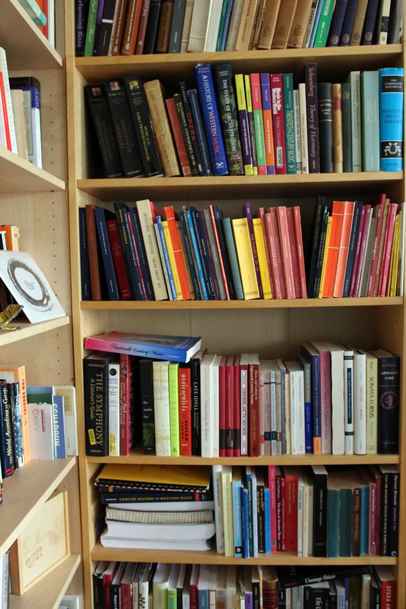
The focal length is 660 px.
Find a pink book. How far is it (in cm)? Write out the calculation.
Position in the image: (229, 407)
Edges: (229, 358), (229, 456)
Span in the image = 456 - 358 = 98 px
Physical span ~ 23.2 cm
Depth = focal length * physical span / span in the image = 660 * 23.2 / 98 = 156.2 cm
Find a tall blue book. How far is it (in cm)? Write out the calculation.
Position in the image: (212, 119)
Edges: (202, 65), (221, 174)
Span in the image = sqrt((221 - 202)**2 + (174 - 65)**2) = 111 px
Physical span ~ 25.1 cm
Depth = focal length * physical span / span in the image = 660 * 25.1 / 111 = 149.2 cm
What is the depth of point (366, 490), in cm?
154.3
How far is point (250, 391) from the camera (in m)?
1.540
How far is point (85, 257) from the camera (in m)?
1.552
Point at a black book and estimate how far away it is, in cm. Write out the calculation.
Position in the image: (97, 402)
Edges: (97, 352), (99, 456)
Span in the image = sqrt((99 - 97)**2 + (456 - 352)**2) = 104 px
Physical span ~ 24.3 cm
Depth = focal length * physical span / span in the image = 660 * 24.3 / 104 = 154.2 cm
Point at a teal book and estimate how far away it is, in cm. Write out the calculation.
Position in the image: (369, 121)
Edges: (369, 72), (371, 170)
Span in the image = sqrt((371 - 369)**2 + (170 - 72)**2) = 98 px
Physical span ~ 22.0 cm
Depth = focal length * physical span / span in the image = 660 * 22.0 / 98 = 148.2 cm
